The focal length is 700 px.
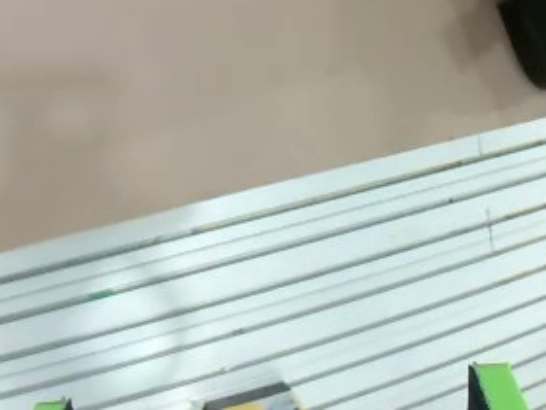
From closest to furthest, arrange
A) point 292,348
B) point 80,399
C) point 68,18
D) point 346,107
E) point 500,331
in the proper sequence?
point 68,18 < point 346,107 < point 80,399 < point 292,348 < point 500,331

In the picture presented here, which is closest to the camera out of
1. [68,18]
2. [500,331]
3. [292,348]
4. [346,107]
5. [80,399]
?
[68,18]

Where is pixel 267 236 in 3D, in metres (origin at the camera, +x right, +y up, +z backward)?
(-0.005, -0.025, -0.565)

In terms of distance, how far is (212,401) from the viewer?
1.887ft

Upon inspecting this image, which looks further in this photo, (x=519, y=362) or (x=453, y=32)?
(x=519, y=362)

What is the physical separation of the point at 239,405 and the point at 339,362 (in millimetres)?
100

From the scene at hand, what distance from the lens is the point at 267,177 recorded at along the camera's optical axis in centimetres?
41.3

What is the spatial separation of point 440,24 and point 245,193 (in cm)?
20.7

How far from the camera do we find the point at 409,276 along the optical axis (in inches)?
23.96

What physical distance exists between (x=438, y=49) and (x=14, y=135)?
0.260m

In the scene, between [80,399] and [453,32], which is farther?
[80,399]

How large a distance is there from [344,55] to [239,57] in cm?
6.4

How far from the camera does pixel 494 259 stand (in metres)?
0.631

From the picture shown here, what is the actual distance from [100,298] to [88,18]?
24.3 cm

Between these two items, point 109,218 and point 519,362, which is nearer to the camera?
point 109,218

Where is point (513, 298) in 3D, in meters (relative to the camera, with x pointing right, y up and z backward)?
(0.230, -0.089, -0.646)

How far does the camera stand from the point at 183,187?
1.312 feet

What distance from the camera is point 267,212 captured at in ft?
1.849

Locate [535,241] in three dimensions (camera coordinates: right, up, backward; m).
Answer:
(0.249, -0.035, -0.641)

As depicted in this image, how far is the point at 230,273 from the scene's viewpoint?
56.1 cm

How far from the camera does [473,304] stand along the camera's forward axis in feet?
2.076

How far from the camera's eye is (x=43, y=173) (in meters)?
0.376

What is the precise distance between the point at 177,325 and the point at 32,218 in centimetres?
20.8
